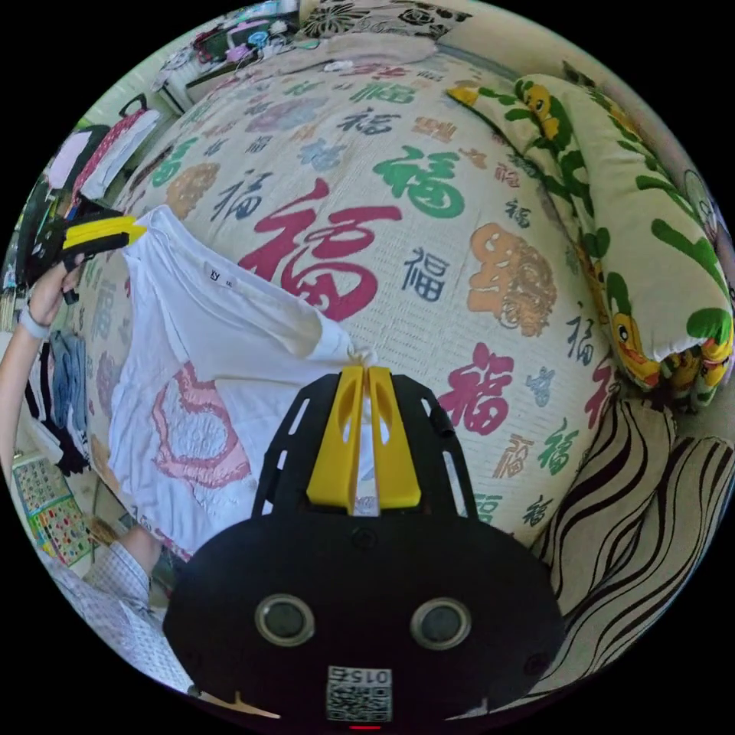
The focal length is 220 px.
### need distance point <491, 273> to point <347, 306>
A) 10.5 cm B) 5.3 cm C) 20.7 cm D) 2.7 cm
C)

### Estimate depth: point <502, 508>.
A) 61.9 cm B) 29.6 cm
B)

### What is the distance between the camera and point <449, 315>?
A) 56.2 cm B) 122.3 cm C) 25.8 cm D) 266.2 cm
C)

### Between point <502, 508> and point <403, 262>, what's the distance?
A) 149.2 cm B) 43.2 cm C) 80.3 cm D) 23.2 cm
B)

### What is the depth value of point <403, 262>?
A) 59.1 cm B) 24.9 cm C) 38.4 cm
B)

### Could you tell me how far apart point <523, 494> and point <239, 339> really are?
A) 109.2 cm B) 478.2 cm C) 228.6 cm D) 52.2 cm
D)

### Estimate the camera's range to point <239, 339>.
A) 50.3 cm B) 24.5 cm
B)

